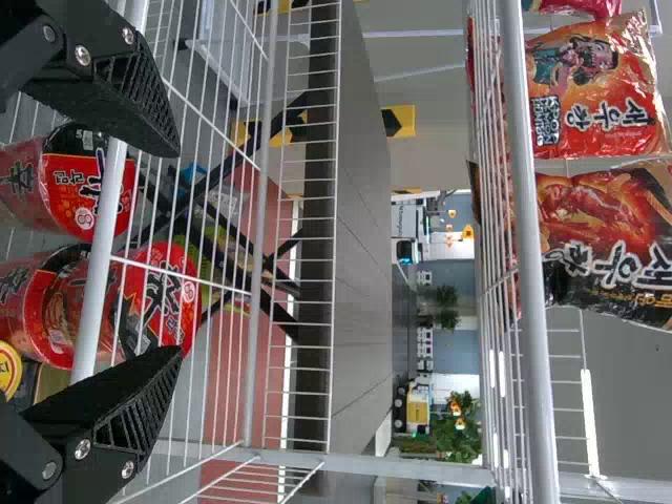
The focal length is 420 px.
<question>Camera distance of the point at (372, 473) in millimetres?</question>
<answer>443 millimetres.</answer>
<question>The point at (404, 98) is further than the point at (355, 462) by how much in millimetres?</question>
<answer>1218 millimetres.</answer>
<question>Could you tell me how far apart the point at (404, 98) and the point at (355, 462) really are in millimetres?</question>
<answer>1503 millimetres.</answer>
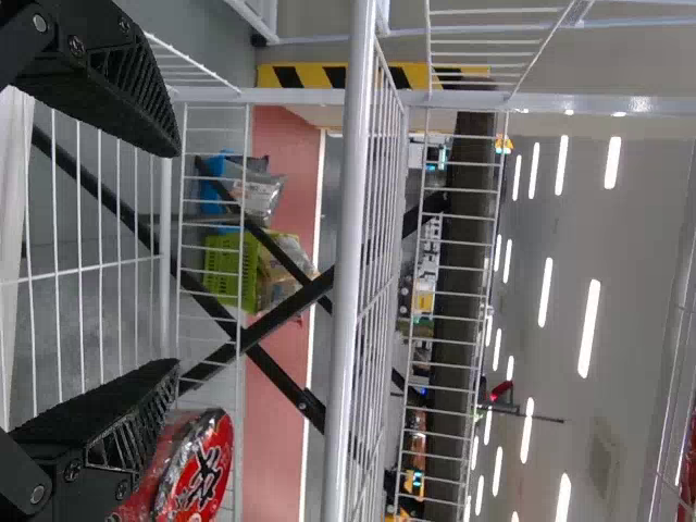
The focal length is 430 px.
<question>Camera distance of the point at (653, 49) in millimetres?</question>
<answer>1248 millimetres.</answer>
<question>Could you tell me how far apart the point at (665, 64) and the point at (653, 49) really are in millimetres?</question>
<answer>57 millimetres.</answer>
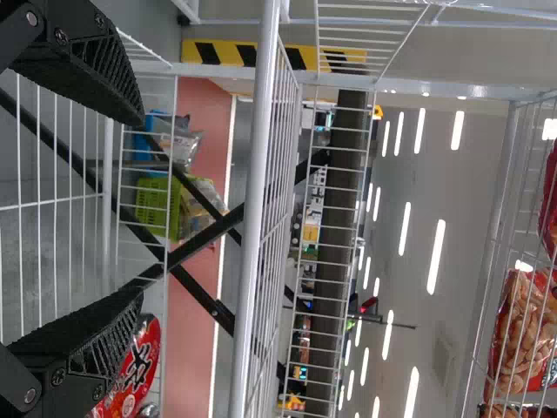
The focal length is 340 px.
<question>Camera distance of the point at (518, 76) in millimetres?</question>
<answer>1313 millimetres.</answer>
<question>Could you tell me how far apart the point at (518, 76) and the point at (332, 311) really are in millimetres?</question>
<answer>1364 millimetres.</answer>
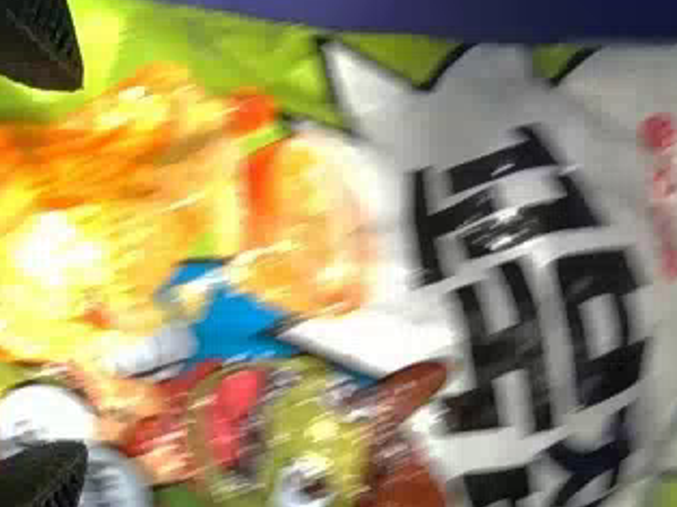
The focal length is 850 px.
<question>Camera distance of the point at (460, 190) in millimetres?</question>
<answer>210 millimetres.</answer>
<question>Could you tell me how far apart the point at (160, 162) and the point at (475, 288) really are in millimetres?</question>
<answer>80 millimetres.</answer>
